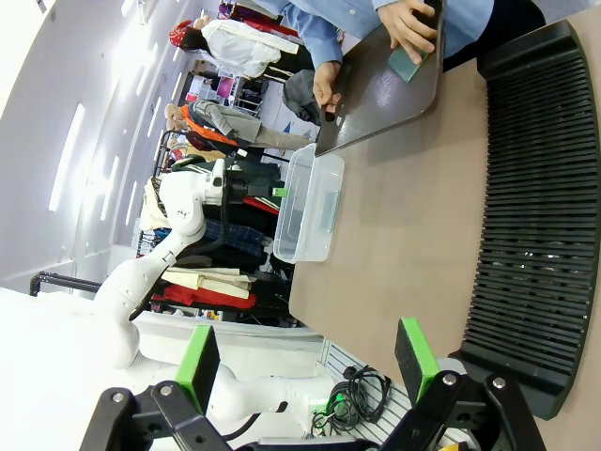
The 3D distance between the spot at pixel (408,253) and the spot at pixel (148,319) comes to 6.3 feet.
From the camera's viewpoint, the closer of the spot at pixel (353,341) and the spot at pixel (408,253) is the spot at pixel (408,253).
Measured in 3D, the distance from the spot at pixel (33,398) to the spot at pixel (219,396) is 5.6 feet.
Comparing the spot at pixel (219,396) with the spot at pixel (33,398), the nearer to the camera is the spot at pixel (219,396).
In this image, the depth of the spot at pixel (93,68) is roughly 9.4 feet.
